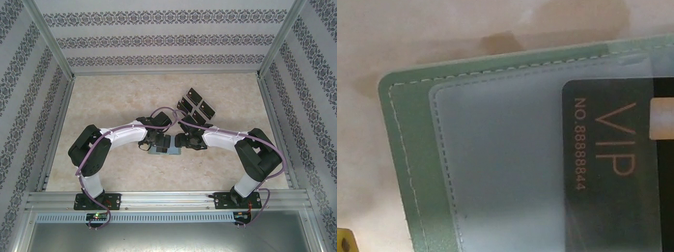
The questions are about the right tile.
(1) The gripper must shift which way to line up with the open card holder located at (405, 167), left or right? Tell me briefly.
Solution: For the open card holder located at (405, 167), it's left.
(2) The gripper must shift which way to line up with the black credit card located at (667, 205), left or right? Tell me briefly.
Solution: For the black credit card located at (667, 205), it's right.
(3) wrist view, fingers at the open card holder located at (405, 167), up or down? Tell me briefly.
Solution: Head up to aim at the open card holder located at (405, 167).
